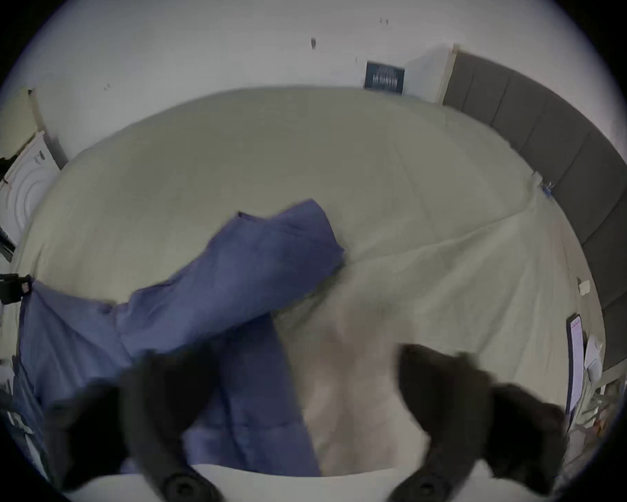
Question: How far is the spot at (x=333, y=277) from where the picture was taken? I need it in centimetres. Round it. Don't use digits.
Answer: Fifteen centimetres.

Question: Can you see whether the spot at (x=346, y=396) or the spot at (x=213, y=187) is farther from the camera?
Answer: The spot at (x=213, y=187).

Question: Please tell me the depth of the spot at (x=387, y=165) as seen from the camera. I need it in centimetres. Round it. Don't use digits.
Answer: Twenty-two centimetres.

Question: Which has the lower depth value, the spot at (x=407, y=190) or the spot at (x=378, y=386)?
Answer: The spot at (x=378, y=386).

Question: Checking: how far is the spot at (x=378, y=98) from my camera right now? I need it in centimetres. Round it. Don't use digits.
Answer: Forty-three centimetres.

